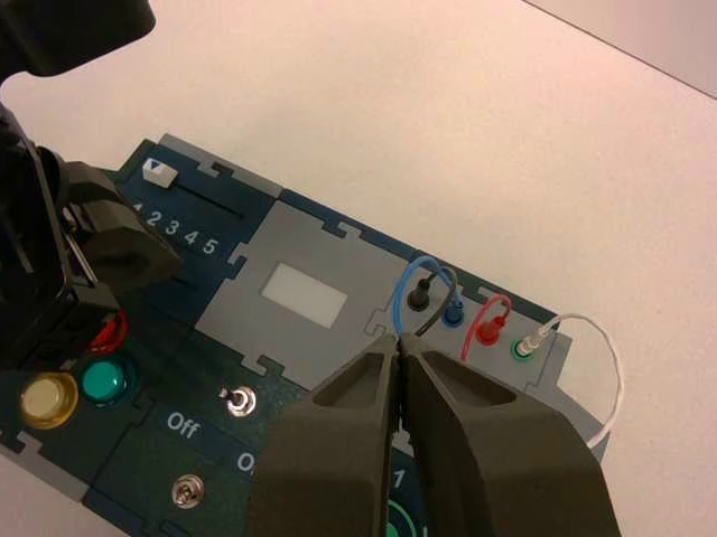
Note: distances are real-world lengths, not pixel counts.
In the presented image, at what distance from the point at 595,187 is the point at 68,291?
40.6 cm

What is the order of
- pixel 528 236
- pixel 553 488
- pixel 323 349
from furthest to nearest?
pixel 528 236
pixel 323 349
pixel 553 488

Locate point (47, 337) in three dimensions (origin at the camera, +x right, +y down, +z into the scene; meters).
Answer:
(-0.106, 0.024, 0.165)

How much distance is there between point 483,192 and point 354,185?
0.113 meters

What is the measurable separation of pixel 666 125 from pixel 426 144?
0.745ft

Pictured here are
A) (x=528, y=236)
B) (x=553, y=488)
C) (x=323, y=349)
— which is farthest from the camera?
(x=528, y=236)

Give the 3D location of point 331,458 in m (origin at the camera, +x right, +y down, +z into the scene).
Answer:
(-0.004, 0.029, 0.072)

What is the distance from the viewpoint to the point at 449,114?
0.444m

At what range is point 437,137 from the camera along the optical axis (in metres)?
0.435

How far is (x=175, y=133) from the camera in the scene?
44.3 centimetres

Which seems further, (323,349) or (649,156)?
(649,156)

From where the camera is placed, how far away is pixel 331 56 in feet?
1.544

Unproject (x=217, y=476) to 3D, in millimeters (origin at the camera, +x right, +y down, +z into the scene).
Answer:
(-76, 113, 260)

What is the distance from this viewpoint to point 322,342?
28.5 centimetres

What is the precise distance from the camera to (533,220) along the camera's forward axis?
40.4 cm

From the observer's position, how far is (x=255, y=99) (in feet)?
1.490

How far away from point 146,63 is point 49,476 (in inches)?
15.07

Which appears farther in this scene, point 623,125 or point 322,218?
point 623,125

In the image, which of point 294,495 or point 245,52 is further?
point 245,52

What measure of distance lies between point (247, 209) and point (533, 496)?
27.6cm

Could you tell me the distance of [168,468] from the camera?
0.861 feet

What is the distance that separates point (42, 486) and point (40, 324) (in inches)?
10.16

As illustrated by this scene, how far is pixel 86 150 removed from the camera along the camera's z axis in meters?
0.438
